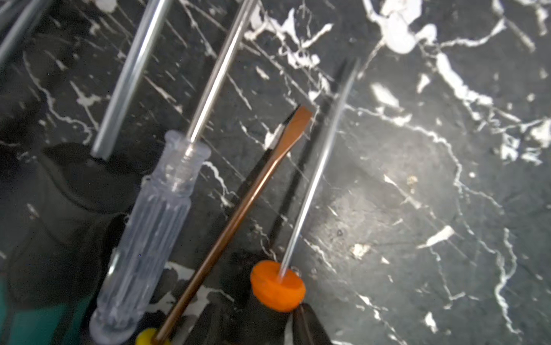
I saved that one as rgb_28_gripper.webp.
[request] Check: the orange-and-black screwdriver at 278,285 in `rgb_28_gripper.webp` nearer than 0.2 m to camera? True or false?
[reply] True
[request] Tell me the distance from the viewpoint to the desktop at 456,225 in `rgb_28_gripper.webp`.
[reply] 0.104 m
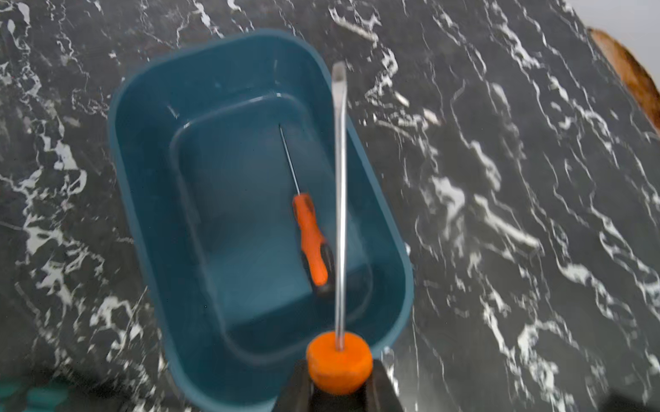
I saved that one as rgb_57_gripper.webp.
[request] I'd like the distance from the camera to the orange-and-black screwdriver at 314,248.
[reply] 0.244 m
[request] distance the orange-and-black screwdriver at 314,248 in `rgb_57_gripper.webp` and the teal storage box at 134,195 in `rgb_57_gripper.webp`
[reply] 0.133 m
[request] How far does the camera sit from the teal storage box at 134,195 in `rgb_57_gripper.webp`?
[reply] 0.196 m
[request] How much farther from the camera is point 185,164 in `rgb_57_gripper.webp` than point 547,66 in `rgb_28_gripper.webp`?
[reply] 0.168 m
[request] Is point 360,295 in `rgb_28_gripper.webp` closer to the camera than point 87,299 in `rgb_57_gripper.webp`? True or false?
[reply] True
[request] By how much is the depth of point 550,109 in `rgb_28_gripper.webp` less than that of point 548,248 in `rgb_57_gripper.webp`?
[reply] 0.170 m
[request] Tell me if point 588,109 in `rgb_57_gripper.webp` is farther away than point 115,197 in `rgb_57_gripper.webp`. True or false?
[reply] True
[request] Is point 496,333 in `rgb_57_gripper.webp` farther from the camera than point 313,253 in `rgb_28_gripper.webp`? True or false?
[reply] True
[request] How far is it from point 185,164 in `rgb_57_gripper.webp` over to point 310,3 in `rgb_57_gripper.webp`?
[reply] 0.210 m
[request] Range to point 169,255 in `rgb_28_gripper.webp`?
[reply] 0.097 m
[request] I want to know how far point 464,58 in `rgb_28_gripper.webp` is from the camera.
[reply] 0.095 m
